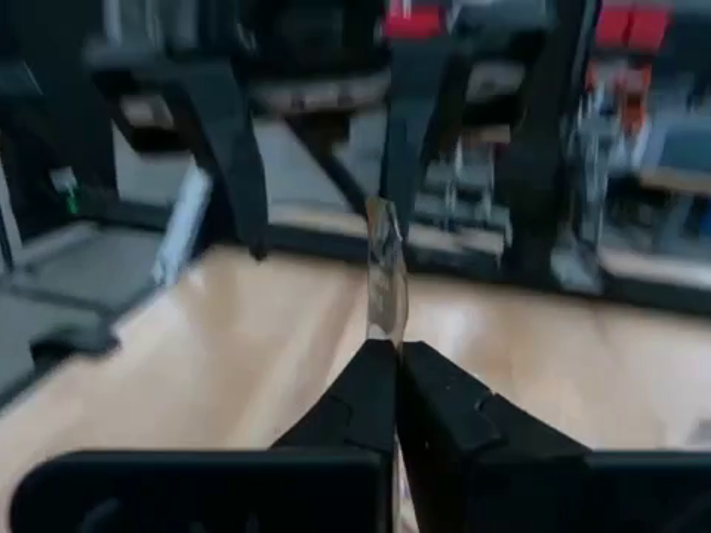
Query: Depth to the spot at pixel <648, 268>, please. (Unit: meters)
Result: 0.590 m.
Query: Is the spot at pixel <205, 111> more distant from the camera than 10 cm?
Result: Yes.
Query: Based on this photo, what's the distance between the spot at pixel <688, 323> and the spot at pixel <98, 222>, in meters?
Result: 0.686 m.
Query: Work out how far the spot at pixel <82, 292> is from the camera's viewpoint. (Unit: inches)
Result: 82.1 in.
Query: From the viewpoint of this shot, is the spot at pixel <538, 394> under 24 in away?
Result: Yes.
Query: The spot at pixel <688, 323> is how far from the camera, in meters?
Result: 0.501 m.
